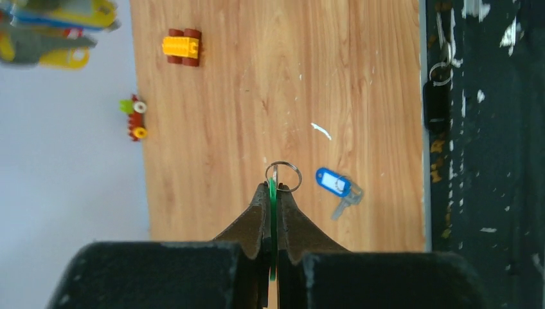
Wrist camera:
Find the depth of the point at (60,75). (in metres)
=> 0.631
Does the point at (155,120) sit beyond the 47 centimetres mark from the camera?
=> Yep
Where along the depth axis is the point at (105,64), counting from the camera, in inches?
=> 27.2
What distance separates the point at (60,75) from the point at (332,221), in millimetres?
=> 693
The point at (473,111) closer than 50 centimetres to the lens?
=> Yep
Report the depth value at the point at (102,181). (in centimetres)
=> 69.5
